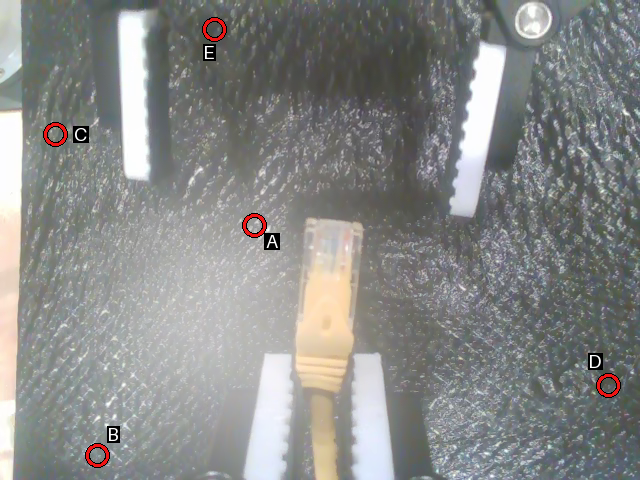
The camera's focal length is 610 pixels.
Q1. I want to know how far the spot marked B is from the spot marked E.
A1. My estimate is 0.298 m.

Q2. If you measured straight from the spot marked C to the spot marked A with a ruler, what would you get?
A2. The distance is about 0.157 m.

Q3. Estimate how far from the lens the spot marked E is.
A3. About 0.425 m.

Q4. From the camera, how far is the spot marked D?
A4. I'd estimate 0.379 m.

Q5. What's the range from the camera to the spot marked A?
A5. Close to 0.407 m.

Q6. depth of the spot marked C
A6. Roughly 0.430 m.

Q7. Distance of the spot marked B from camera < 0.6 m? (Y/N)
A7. Y.

